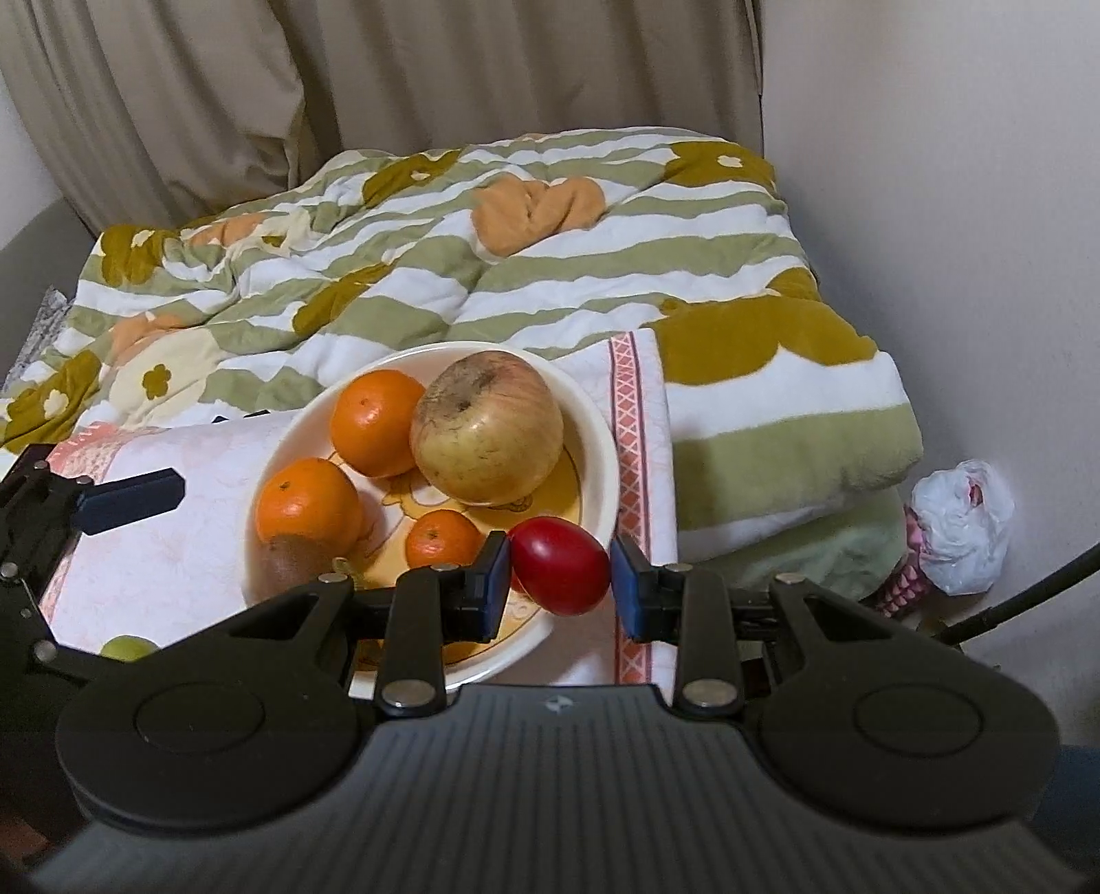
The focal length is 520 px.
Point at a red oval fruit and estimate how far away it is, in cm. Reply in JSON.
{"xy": [561, 564], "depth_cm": 13.2}
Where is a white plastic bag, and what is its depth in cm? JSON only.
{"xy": [963, 530], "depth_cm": 43.4}
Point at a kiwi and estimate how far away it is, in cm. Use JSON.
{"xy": [293, 561], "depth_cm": 17.8}
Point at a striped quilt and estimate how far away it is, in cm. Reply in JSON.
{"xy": [482, 289], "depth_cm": 71.4}
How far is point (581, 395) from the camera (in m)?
0.25
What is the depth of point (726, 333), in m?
0.43
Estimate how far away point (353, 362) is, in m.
0.59
